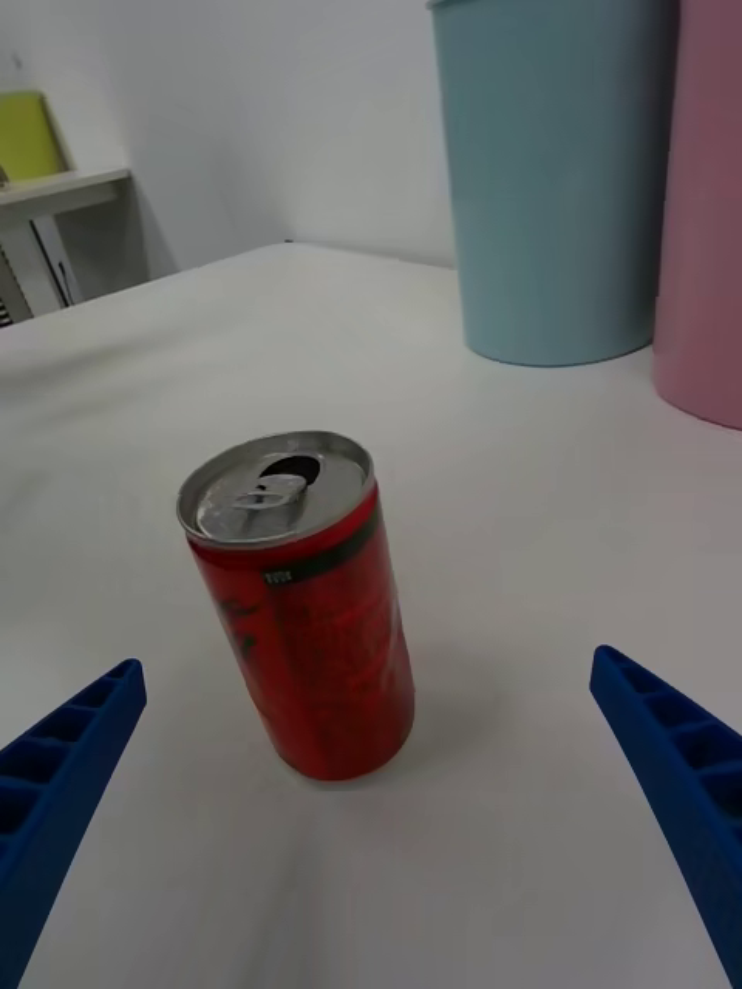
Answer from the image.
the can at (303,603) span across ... 5 centimetres
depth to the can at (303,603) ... 15 centimetres
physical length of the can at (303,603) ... 11 centimetres
